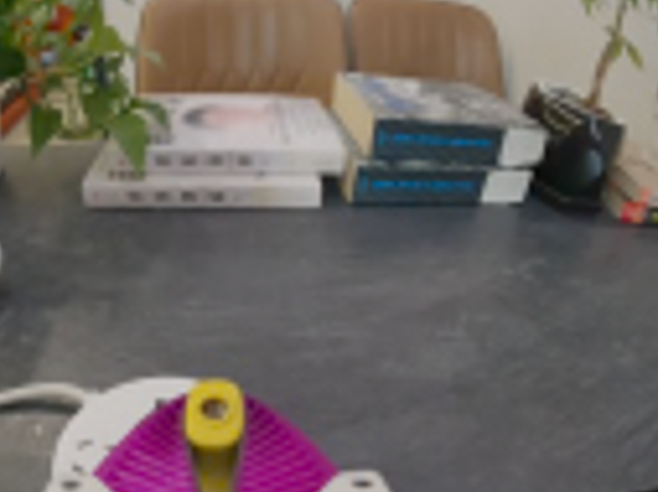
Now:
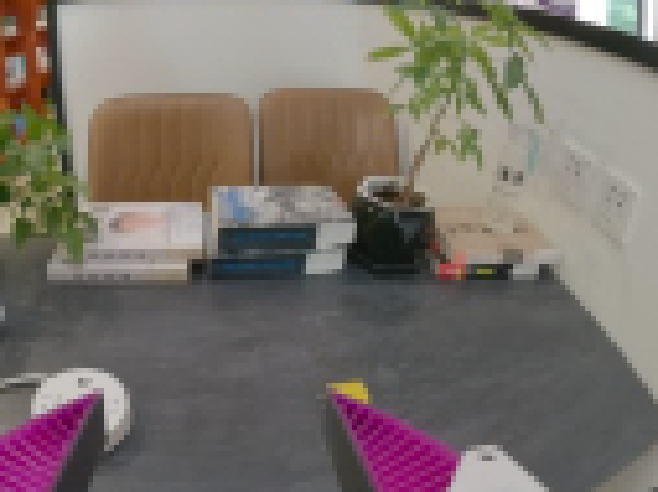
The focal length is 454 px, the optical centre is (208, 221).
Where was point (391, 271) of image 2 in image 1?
[575, 207]
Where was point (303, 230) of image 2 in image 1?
[487, 135]
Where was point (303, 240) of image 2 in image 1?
[484, 151]
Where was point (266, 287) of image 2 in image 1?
[438, 220]
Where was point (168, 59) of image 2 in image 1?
out of view
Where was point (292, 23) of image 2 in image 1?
out of view
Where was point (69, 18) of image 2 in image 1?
out of view
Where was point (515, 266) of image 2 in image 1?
out of view
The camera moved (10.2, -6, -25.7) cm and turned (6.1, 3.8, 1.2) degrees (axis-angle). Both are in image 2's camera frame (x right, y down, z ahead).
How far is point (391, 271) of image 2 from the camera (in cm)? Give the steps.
In image 1: (575, 207)
Lens distortion: too large to triangulate
Depth ≈ 67.0 cm
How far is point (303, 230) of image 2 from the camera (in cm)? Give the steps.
In image 1: (487, 135)
Lens distortion: too large to triangulate
Depth ≈ 64.4 cm
